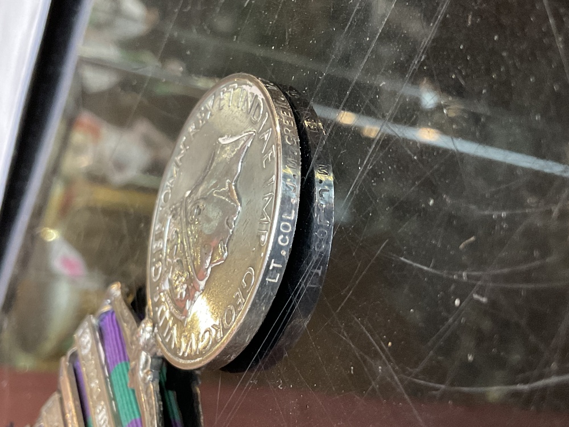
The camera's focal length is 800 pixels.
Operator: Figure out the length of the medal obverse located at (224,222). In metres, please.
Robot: 0.035 m
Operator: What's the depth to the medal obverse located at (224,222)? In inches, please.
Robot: 3.7 in
